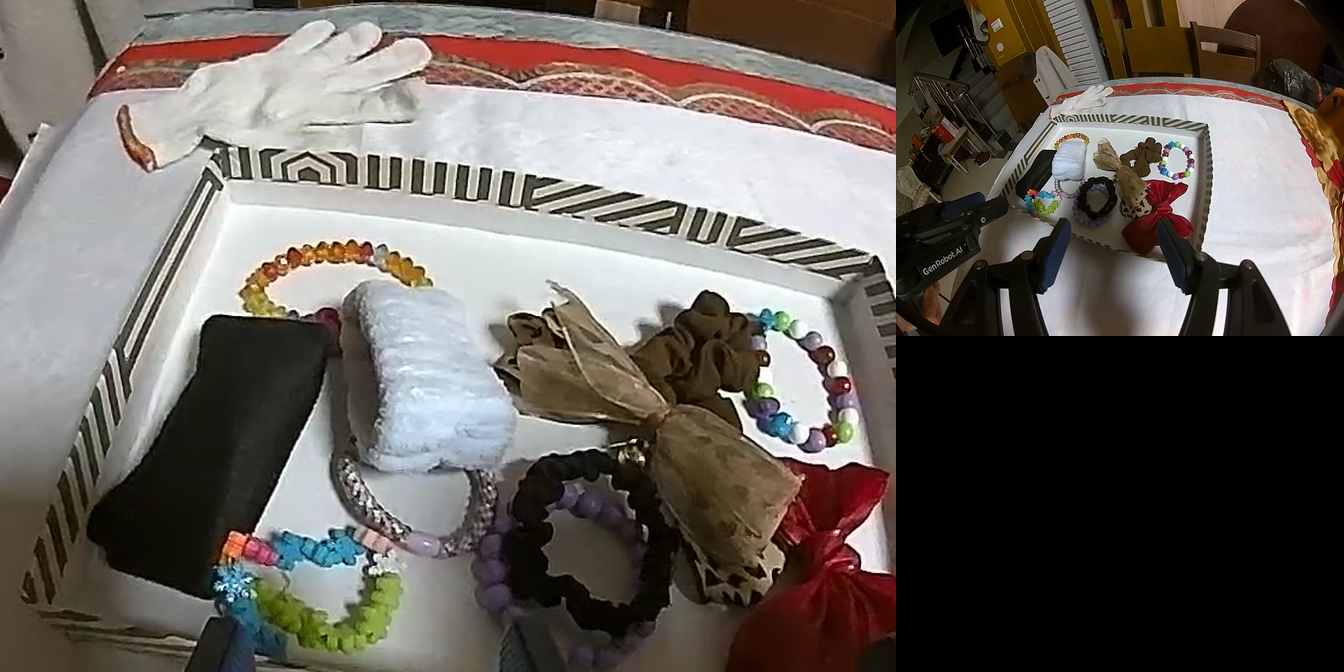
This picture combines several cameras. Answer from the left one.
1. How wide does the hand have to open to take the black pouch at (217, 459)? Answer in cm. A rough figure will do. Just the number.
5
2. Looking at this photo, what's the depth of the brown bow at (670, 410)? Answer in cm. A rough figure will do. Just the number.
26
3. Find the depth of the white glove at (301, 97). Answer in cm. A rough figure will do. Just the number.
40
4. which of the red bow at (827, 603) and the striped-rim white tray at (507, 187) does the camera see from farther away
striped-rim white tray
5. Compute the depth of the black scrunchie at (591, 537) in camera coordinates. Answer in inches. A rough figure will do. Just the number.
10
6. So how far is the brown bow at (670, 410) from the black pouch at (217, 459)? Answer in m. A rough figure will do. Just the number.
0.16
